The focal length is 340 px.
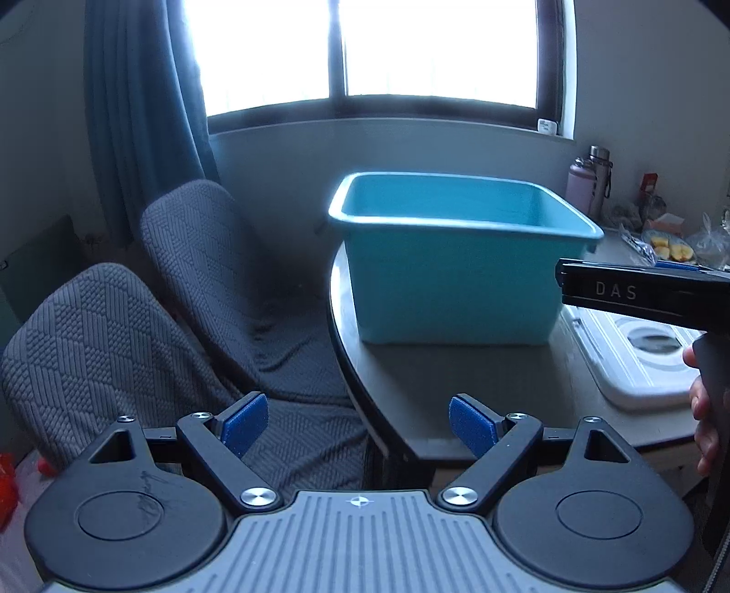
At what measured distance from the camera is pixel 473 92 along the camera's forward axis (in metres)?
0.931

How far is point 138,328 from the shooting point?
55.2cm

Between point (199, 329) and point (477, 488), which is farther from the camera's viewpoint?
point (199, 329)

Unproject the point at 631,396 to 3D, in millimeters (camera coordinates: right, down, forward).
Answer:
(335, 100, 321)

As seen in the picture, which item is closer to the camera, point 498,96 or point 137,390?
point 137,390

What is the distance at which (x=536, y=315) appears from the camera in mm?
395

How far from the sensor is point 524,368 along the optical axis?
1.312ft

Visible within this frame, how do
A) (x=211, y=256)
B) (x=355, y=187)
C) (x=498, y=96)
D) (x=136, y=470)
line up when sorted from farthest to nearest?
1. (x=498, y=96)
2. (x=211, y=256)
3. (x=355, y=187)
4. (x=136, y=470)

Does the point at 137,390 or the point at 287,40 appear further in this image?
the point at 287,40

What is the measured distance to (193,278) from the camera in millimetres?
720

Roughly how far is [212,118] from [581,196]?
1243 mm

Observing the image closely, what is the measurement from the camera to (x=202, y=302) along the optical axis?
72.2 centimetres

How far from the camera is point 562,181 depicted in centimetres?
88.9

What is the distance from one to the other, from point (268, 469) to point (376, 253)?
49.1cm

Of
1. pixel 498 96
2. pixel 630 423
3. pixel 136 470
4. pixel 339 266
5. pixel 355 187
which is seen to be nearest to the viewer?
pixel 136 470

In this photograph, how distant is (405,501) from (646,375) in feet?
1.594

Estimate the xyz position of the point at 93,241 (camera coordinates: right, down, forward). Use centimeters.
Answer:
(-113.3, -31.5, 109.6)

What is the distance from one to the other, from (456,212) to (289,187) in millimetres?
674

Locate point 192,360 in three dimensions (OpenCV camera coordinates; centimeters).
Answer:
(-36.1, 9.4, 66.7)

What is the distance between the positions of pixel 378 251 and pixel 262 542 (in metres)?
0.326

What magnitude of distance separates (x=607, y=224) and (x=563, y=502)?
3.690 feet

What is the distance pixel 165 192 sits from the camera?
35.01 inches

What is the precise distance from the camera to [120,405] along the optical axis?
1.578 ft
